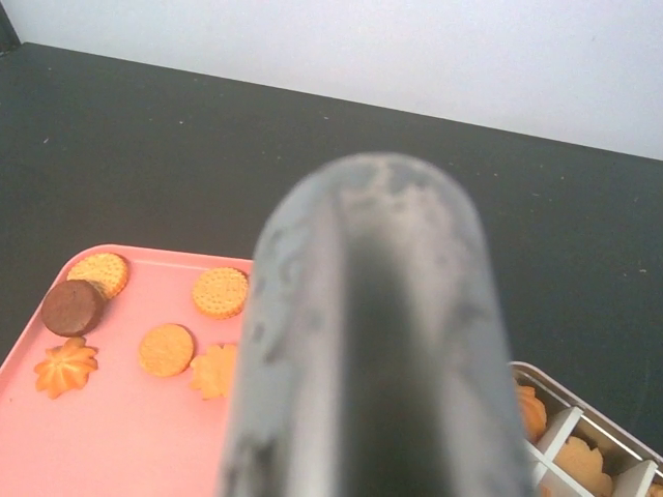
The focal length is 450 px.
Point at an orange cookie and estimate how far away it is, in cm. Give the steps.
Pixel: (168, 342)
Opposite edges: (139, 350), (193, 350)
Size in pixels = 193 - 139 = 54 px
Actual size: about 4.0 cm
Distance = focal length * actual size / size in pixels = 450 * 4.0 / 54 = 33.3 cm
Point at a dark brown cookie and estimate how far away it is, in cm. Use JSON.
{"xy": [73, 304], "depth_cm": 33.9}
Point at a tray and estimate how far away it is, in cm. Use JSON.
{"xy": [122, 439], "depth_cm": 29.8}
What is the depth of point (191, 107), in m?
0.561
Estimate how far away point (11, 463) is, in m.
0.288
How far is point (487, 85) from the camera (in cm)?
53.3
